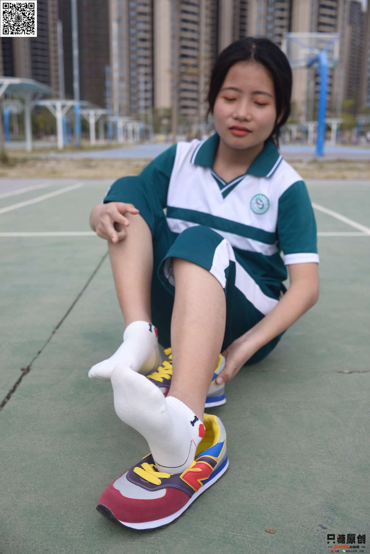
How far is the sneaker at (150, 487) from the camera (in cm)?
87.8
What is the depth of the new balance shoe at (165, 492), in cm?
87.8
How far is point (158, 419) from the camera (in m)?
0.826
